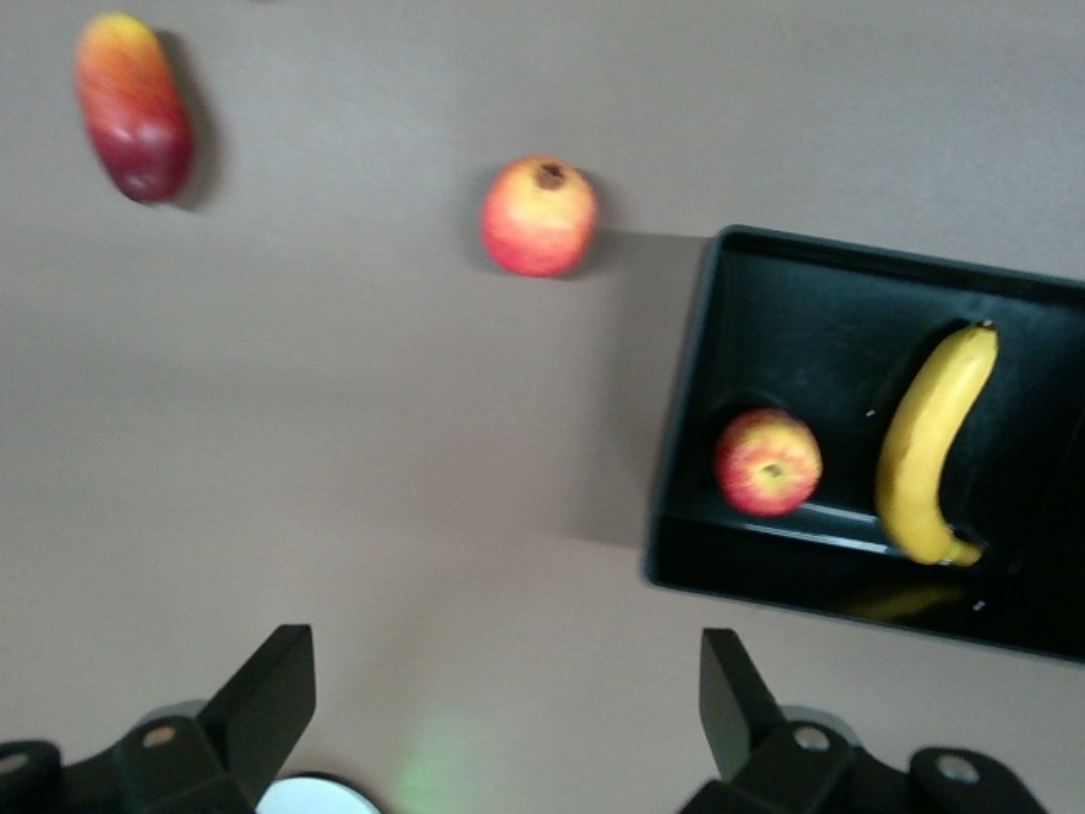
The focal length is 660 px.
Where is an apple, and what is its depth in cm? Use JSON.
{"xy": [539, 211], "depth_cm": 41.2}
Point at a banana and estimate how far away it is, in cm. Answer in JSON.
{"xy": [936, 406], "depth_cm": 45.8}
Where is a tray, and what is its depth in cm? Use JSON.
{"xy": [807, 326], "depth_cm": 48.8}
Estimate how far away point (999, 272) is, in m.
0.37
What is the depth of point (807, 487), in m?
0.46
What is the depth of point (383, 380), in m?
0.53
